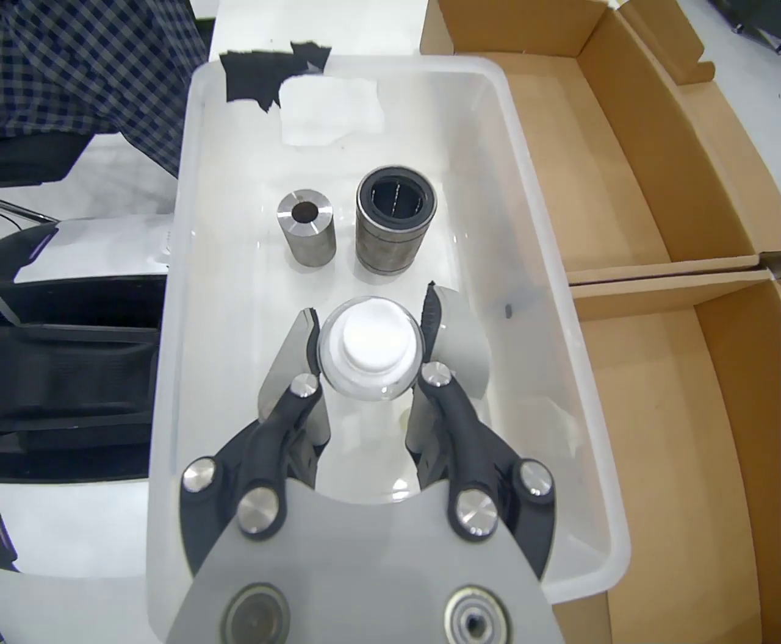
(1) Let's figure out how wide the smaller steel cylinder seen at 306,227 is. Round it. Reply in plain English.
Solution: 0.04 meters, roughly.
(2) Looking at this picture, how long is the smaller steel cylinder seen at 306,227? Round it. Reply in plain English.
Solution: Around 0.06 meters long.
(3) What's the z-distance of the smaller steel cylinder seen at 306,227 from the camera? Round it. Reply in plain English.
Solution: About 0.20 meters from the camera.
